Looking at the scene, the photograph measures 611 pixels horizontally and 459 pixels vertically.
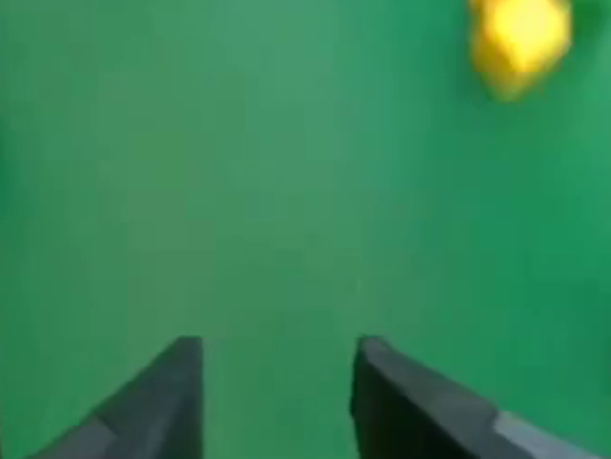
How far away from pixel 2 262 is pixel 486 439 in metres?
0.298

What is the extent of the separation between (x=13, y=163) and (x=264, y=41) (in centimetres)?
15.2

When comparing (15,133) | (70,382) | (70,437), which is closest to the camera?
(70,437)

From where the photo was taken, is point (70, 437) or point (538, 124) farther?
point (538, 124)

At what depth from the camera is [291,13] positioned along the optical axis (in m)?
0.326

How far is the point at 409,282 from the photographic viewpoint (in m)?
0.294

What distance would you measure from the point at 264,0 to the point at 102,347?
203mm

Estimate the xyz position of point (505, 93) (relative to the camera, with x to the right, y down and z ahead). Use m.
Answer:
(0.096, -0.066, 0.312)

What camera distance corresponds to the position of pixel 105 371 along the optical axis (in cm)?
29.0

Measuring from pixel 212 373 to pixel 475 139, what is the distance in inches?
6.78

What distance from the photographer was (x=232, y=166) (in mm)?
309

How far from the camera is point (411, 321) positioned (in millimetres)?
290

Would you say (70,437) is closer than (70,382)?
Yes

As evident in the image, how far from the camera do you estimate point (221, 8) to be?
0.328m

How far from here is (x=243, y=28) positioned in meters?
0.325

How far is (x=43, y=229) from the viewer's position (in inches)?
12.05

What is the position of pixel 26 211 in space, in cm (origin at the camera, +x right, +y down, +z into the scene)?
(-15.1, -1.0, 30.9)

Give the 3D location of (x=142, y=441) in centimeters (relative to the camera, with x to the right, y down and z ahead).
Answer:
(-1.8, 2.4, 6.4)

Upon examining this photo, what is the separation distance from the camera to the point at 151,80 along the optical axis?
0.321 metres

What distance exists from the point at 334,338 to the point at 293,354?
21mm

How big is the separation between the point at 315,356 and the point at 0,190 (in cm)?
19.2

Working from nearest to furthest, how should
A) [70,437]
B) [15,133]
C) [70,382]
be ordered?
1. [70,437]
2. [70,382]
3. [15,133]
